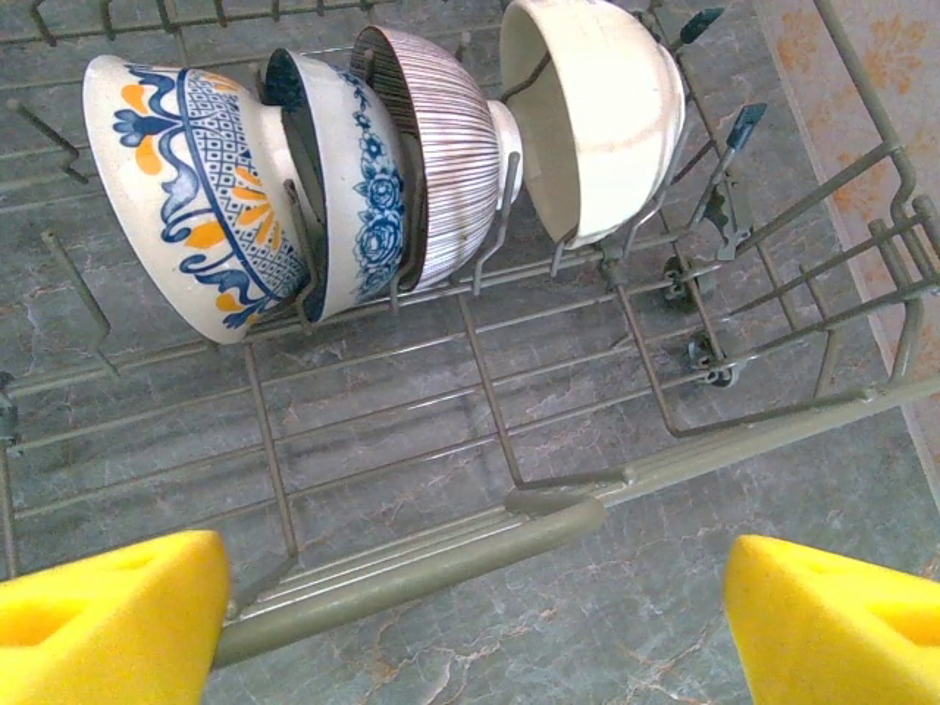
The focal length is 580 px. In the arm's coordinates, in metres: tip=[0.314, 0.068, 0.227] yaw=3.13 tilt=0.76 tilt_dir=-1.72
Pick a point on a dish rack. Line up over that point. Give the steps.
Dish rack: pixel (442, 564)
Where the gripper would land: (475, 562)
Gap right in the image: about -0.006 m
Gap up in the image: about -0.001 m
Image right, in the arm's axes = (cos(yaw), sin(yaw)) = (cos(3.13), sin(3.13)) = (-1.000, 0.012)
Image up, in the arm's axes = (-sin(yaw), cos(yaw)) = (-0.012, -1.000)
Move = gap right * image right + gap up * image up = -0.006 * (-1.000, 0.012) + (-0.001) * (-0.012, -1.000) = (0.006, 0.001) m
Target = tip + move = (0.314, 0.068) + (0.006, 0.001) = (0.320, 0.069) m
Length of the move = sqrt(0.006^2 + 0.001^2) = 0.006 m
Lined up before moving (within 0.02 m)? 0.006 < 0.02, so yes
